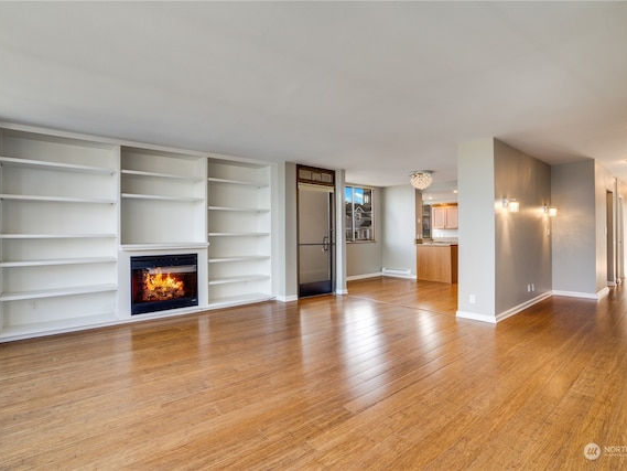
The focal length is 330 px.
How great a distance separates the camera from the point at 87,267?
184 inches

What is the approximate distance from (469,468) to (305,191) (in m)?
5.42

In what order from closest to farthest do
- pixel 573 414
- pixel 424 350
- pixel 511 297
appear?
1. pixel 573 414
2. pixel 424 350
3. pixel 511 297

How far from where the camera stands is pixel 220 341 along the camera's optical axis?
394 cm

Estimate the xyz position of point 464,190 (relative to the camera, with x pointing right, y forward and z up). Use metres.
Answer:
(2.21, 4.82, 0.66)

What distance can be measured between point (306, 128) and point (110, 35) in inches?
92.1

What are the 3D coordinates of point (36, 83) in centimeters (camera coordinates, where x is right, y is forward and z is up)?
(-239, 284, 131)

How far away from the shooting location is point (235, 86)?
2.91m

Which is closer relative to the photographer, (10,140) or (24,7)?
(24,7)

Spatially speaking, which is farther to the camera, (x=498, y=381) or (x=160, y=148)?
(x=160, y=148)

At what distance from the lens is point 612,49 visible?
2.32 metres

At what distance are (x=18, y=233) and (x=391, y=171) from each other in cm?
637

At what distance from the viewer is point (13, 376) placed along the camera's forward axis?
2.98 metres

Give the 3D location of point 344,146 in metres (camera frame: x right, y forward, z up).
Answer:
(0.47, 5.01, 1.36)

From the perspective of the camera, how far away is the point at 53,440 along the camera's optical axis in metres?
2.06

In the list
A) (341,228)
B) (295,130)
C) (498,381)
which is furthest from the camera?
(341,228)

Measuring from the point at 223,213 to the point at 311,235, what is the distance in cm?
181

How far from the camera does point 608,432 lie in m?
2.07

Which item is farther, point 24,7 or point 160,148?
point 160,148

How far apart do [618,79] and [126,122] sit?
4.93m

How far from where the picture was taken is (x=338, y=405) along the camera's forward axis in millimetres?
2424

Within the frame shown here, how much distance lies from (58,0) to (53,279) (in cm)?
387

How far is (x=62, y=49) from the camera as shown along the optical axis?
2.30m
